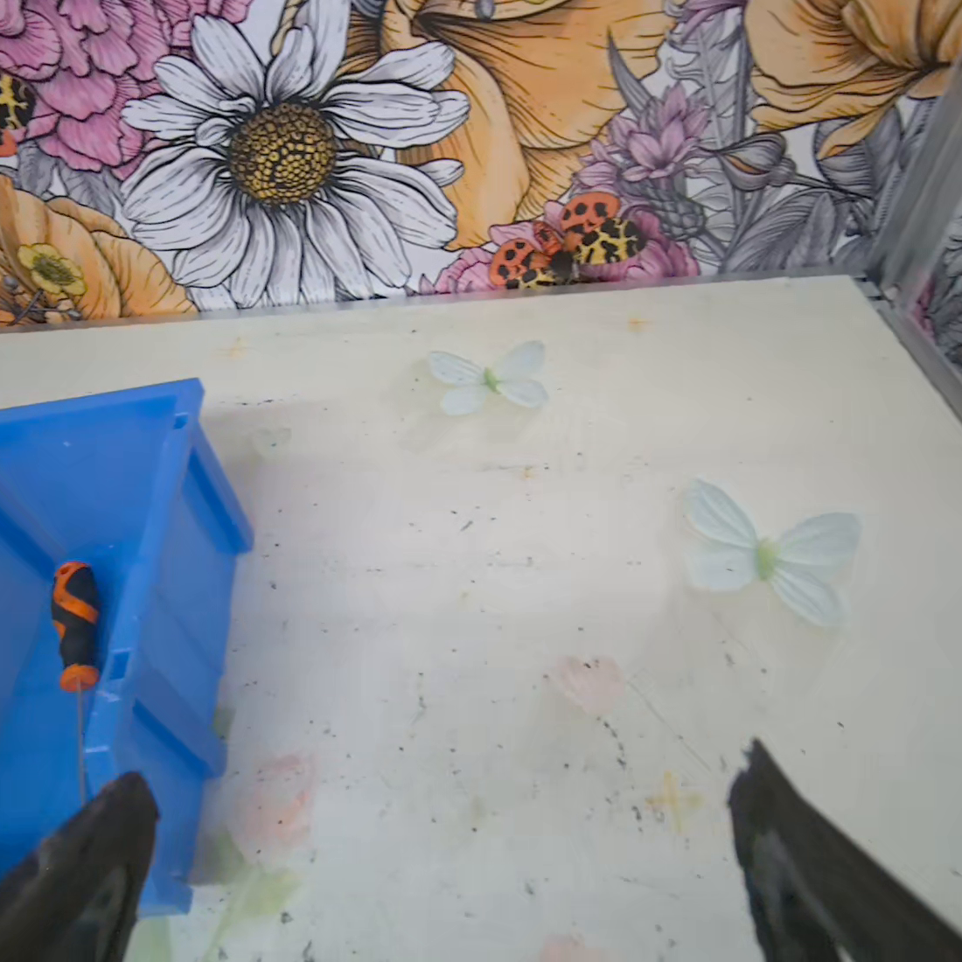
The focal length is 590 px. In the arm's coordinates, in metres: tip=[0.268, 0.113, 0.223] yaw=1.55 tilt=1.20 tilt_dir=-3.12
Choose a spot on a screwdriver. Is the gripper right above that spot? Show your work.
Screwdriver: at (77, 630)
Where the gripper would land: (495, 937)
Offset right in the picture ~ -0.239 m
Offset up in the picture ~ 0.139 m
Picture right, in the arm's axes = (cos(yaw), sin(yaw)) = (cos(1.55), sin(1.55)) = (0.021, 1.000)
Picture up, in the arm's axes = (-sin(yaw), cos(yaw)) = (-1.000, 0.021)
Move = offset right * picture right + offset up * picture up = -0.239 * (0.021, 1.000) + 0.139 * (-1.000, 0.021) = (-0.144, -0.236) m
Target = tip + move = (0.268, 0.113) + (-0.144, -0.236) = (0.124, -0.123) m
Distance to move = sqrt((-0.144)**2 + (-0.236)**2) = 0.276 m
Lined up (within 0.02 m)? 0.276 >= 0.02, so no
